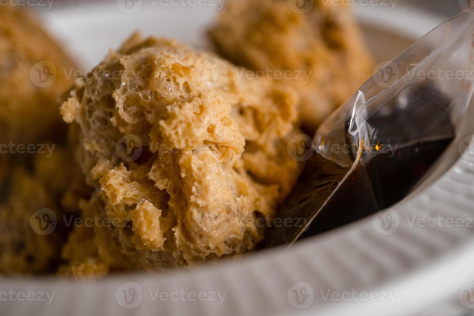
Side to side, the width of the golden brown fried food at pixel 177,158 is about 4.4 centimetres.
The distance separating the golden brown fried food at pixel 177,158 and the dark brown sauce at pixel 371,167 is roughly 4.0 centimetres.
